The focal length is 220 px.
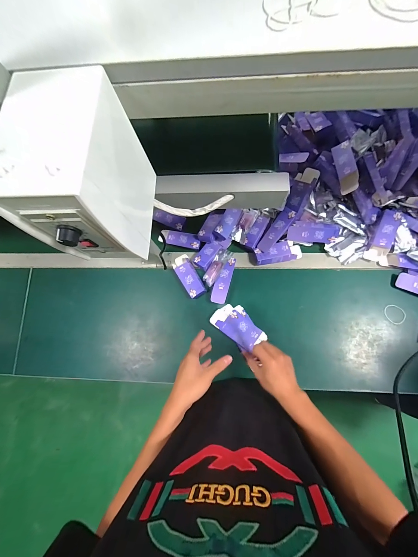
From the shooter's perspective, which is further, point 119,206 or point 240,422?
point 240,422

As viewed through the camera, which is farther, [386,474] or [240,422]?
[386,474]

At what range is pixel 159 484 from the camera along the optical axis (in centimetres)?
28.8

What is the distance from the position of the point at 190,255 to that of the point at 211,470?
1.875 feet

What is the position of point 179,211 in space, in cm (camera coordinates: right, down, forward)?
(-5.5, -12.6, 43.3)

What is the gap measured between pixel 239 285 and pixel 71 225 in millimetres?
515

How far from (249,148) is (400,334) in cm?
71.9

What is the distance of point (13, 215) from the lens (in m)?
0.251

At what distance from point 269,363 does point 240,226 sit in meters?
0.433

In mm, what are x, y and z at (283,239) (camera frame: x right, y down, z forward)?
(236, -122, 698)

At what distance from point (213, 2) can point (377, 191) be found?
0.611 m

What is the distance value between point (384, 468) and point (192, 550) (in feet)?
5.477

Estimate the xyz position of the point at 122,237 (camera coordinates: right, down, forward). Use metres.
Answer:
(-0.103, -0.048, 0.276)

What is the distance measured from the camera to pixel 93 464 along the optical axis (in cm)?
146.2

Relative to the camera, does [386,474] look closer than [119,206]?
No

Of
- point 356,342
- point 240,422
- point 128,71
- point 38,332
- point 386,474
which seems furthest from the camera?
point 386,474

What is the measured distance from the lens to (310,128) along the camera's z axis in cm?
70.7

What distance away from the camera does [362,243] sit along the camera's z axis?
66.9cm

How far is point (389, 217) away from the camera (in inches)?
25.06

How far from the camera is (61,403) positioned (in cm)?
150.3

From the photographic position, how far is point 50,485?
143.9 centimetres

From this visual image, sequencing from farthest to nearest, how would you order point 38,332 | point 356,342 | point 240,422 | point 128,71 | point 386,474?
point 386,474 > point 38,332 > point 356,342 > point 240,422 > point 128,71

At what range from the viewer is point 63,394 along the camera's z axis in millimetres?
1510
